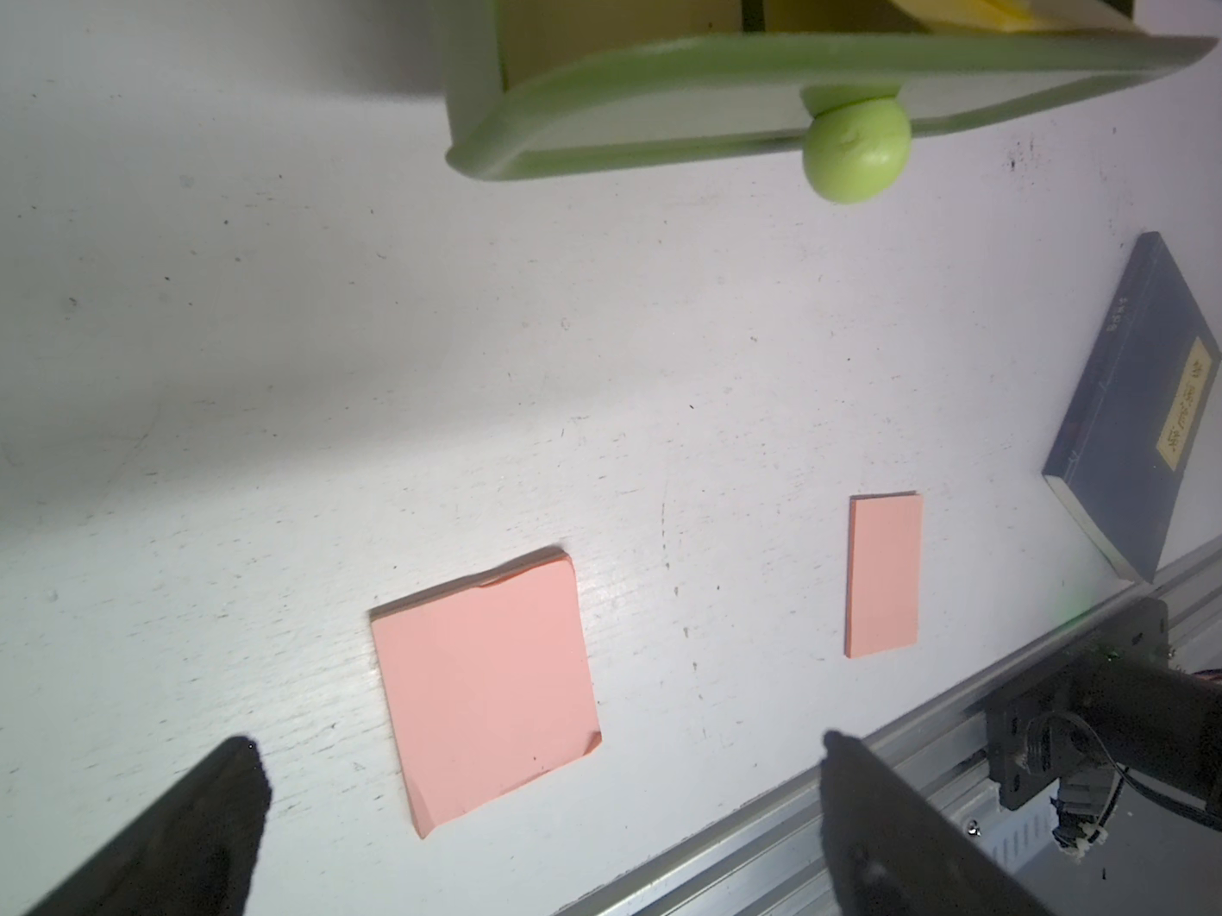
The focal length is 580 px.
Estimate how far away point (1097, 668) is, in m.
0.371
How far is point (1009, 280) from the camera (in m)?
0.341
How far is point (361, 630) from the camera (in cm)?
20.1
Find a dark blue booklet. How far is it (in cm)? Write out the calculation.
Position in the image: (1114, 468)
Opposite edges: (1093, 541), (1178, 268)
Span in pixels = √((1178 − 1093)² + (541 − 268)²) = 286 px
Real span ≈ 19.5 cm
Depth = focal length × real span / span in pixels = 580 × 19.5 / 286 = 39.5 cm
